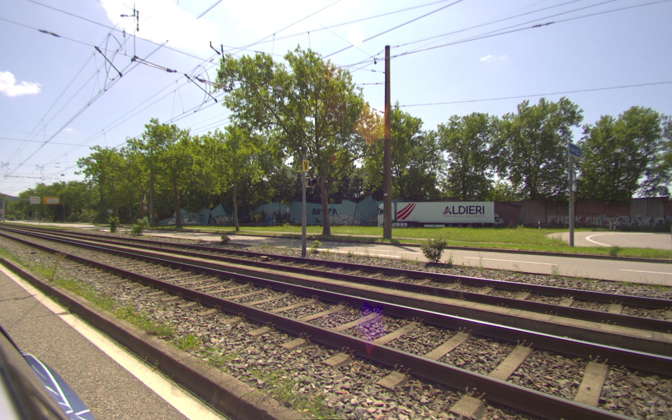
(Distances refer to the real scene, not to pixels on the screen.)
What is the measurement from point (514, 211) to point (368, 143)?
37176 mm

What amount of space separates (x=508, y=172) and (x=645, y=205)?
18.1 metres

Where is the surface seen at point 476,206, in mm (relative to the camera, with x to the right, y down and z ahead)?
(20748, -303, 49710)

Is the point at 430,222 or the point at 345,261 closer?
the point at 345,261

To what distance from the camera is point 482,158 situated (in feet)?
173

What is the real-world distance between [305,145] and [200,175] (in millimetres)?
18058

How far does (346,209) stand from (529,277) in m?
52.5

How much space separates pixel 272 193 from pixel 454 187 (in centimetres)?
3693

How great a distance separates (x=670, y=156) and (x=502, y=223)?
2472cm

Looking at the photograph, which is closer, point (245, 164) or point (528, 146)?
point (245, 164)

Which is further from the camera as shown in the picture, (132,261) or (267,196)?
(267,196)

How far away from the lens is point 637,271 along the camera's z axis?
31.6 ft

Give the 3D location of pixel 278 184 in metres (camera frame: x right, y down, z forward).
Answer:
(-11.00, -4.88, 73.58)

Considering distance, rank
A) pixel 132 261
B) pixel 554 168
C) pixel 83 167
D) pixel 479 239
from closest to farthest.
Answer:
pixel 132 261 → pixel 479 239 → pixel 554 168 → pixel 83 167

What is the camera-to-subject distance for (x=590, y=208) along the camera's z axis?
49.9 metres

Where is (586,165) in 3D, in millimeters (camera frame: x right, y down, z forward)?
(36540, -6020, 49886)

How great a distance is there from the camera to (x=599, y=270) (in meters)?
9.83

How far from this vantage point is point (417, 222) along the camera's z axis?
170 feet

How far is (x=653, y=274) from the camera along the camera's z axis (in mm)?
9042

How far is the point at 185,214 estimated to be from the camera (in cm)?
7034

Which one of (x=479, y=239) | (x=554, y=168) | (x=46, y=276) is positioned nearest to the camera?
(x=46, y=276)

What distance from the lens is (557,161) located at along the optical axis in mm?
49135

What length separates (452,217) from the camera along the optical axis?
50497mm
